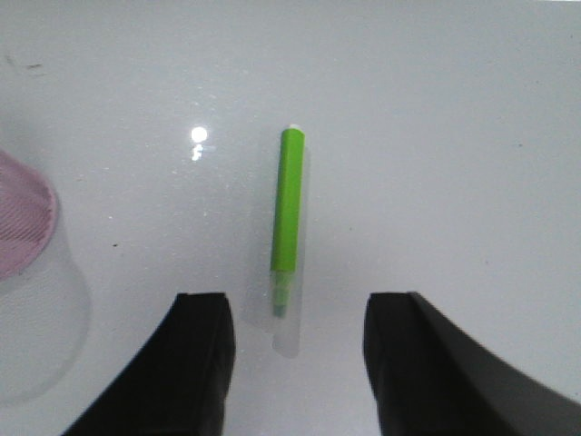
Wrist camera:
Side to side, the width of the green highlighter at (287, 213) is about 15 millimetres.
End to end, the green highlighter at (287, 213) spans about 123 millimetres.
